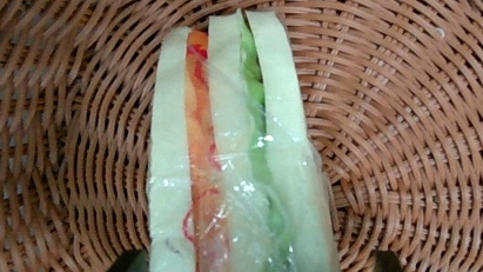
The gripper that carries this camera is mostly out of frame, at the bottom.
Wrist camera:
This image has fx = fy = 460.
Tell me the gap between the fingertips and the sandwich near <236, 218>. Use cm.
4.5 cm
